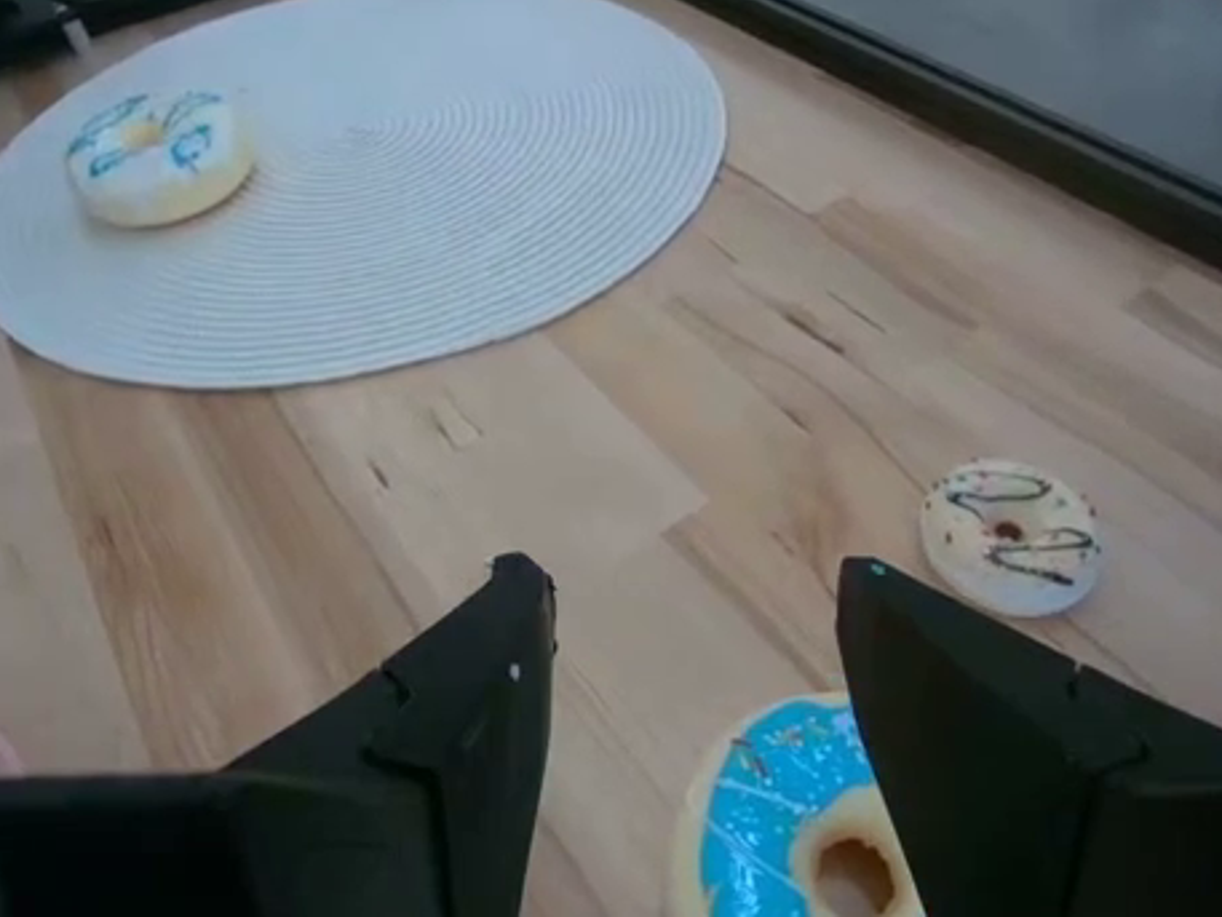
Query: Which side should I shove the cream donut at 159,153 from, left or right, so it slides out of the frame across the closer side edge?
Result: right
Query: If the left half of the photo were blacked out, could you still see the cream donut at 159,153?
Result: no
